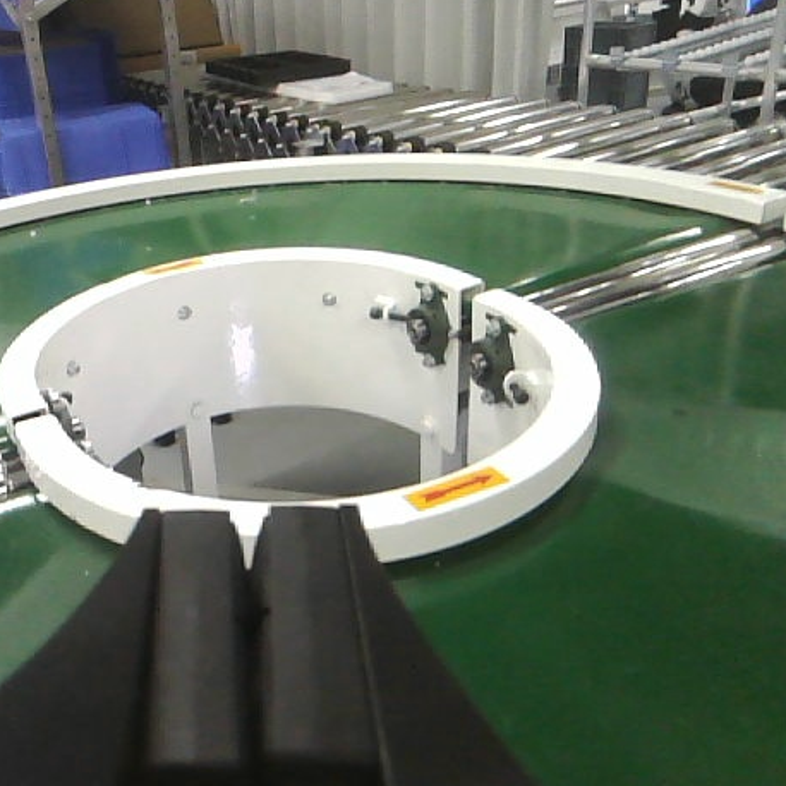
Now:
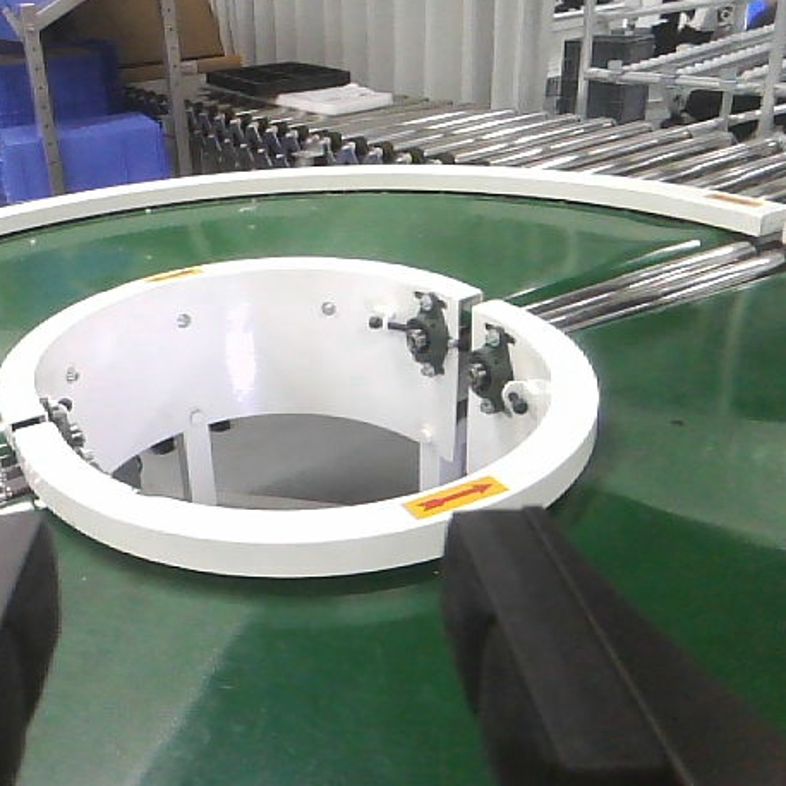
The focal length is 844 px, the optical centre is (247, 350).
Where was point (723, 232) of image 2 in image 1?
[724, 220]
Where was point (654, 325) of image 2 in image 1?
[656, 314]
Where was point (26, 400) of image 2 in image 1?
[27, 393]
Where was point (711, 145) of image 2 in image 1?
[713, 131]
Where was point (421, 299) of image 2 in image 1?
[422, 289]
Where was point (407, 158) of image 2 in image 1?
[407, 147]
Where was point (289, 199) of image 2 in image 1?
[289, 190]
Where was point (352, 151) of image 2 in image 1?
[352, 141]
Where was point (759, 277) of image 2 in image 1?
[761, 264]
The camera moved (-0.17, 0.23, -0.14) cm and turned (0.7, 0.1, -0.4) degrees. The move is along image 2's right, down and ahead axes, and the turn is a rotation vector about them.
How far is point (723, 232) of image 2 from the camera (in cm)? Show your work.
Same point in image 1: (724, 220)
Lens distortion: small
Corrected for the turn = (724, 220) rotated by (-0.7, -0.1, 0.4) degrees = (722, 234)
Disparity in y = 234 − 232 = 2 px, too small to triangulate
Depth ≈ 125.3 cm
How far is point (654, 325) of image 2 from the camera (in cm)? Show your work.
Same point in image 1: (656, 314)
Lens distortion: small
Corrected for the turn = (656, 314) rotated by (-0.7, -0.1, 0.4) degrees = (654, 327)
Disparity in y = 327 − 325 = 2 px, too small to triangulate
Depth ≈ 98.7 cm
